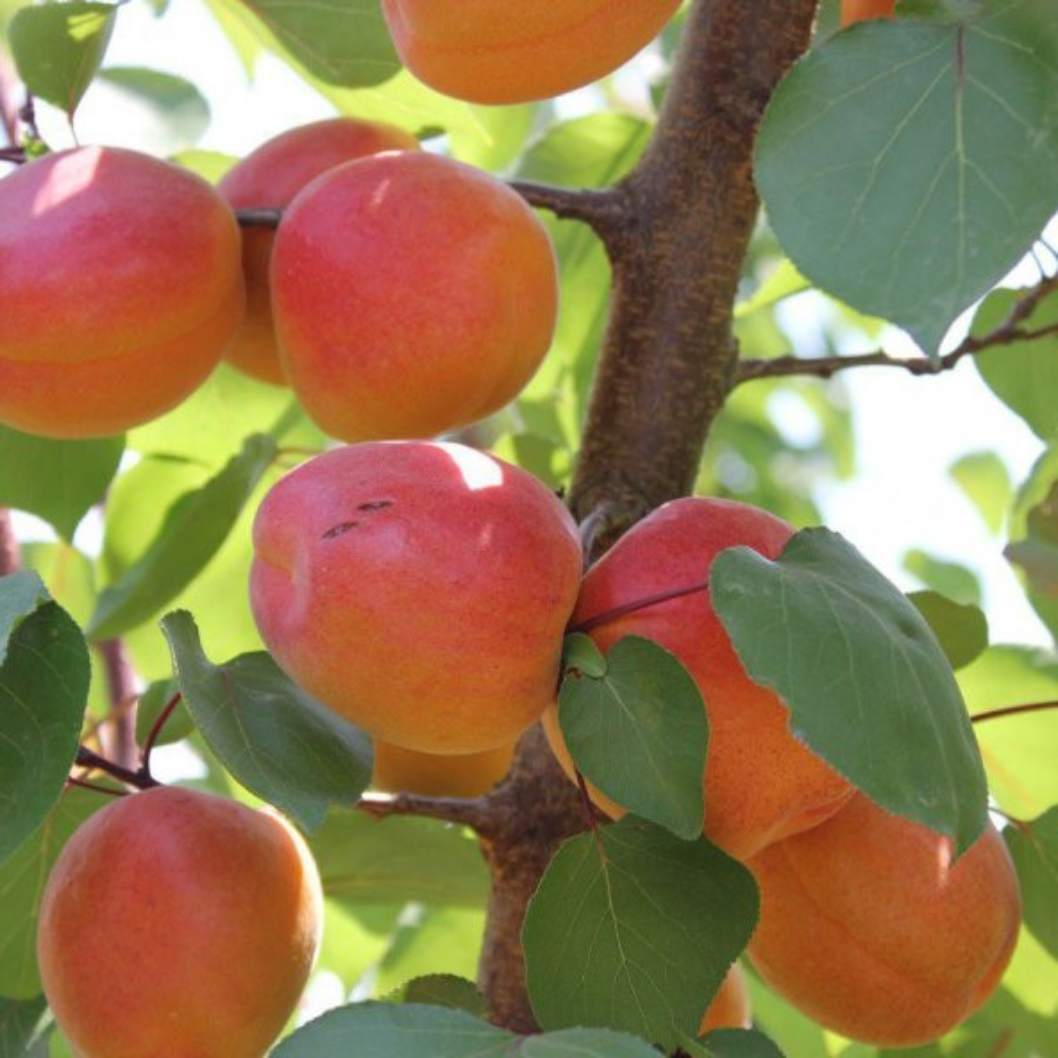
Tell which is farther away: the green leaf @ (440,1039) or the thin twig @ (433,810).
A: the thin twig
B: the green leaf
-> A
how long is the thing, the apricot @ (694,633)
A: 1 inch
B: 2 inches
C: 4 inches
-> B
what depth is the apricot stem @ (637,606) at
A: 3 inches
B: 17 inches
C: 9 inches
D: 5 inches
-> B
